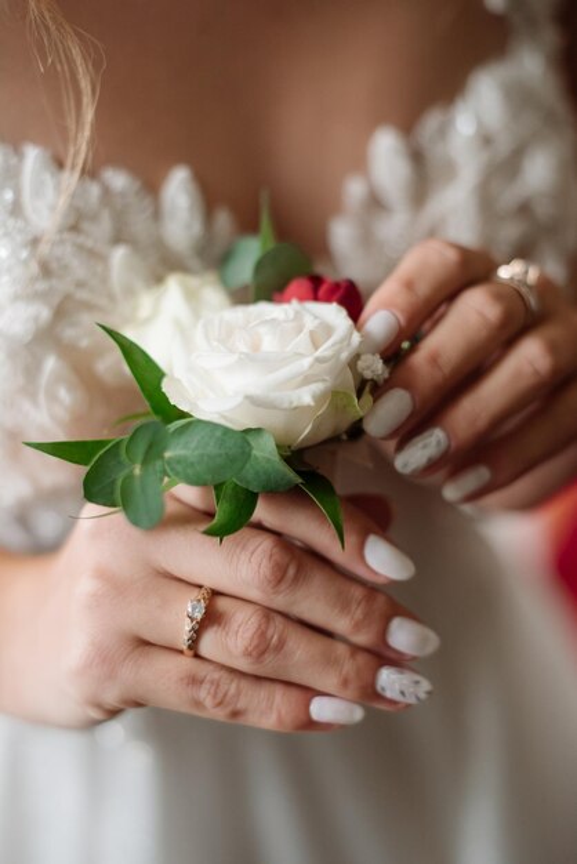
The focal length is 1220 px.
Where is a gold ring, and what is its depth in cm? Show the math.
Position in the image: (195, 619)
Edge pixels: (185, 656), (204, 585)
Span in the image = √((204 − 185)² + (656 − 585)²) = 73 px
True span ≈ 1.8 cm
Depth = focal length × true span ÷ span in the image = 1220 × 1.8 ÷ 73 = 30.1 cm
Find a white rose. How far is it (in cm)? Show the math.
Position in the image: (271, 370)
Edge pixels: (164, 378), (351, 370)
Span in the image = √((351 − 164)² + (378 − 370)²) = 187 px
True span ≈ 4.1 cm
Depth = focal length × true span ÷ span in the image = 1220 × 4.1 ÷ 187 = 26.7 cm
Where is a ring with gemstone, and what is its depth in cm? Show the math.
Position in the image: (522, 282)
Edge pixels: (510, 261), (539, 312)
Span in the image = √((539 − 510)² + (312 − 261)²) = 59 px
True span ≈ 1.7 cm
Depth = focal length × true span ÷ span in the image = 1220 × 1.7 ÷ 59 = 35.2 cm
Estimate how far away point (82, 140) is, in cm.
31.0
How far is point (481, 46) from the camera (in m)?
0.40
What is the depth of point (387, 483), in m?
0.39
